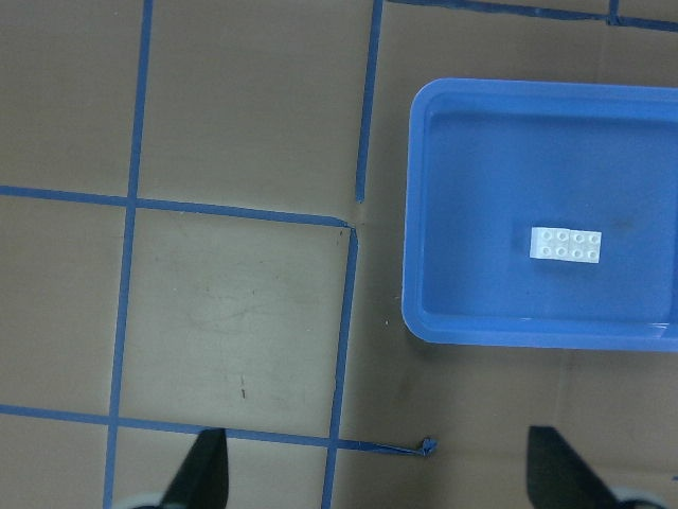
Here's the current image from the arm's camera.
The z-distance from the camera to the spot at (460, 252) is 20.7 inches.
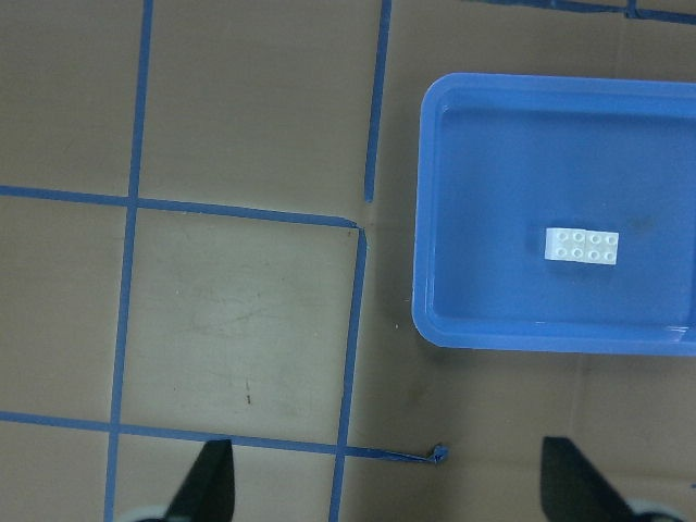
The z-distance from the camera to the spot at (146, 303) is 20.8 inches.
